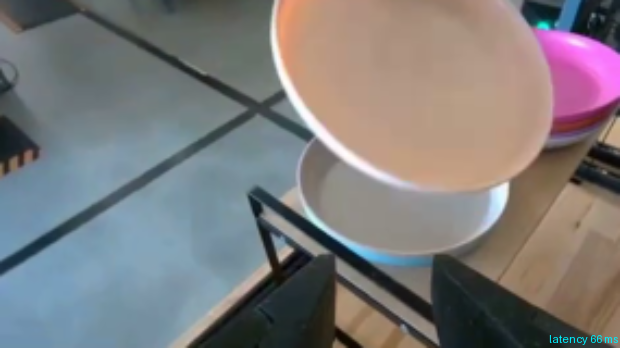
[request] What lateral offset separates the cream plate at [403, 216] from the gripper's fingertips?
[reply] Right 0.035 meters.
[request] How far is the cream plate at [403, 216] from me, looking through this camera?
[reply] 0.379 meters.
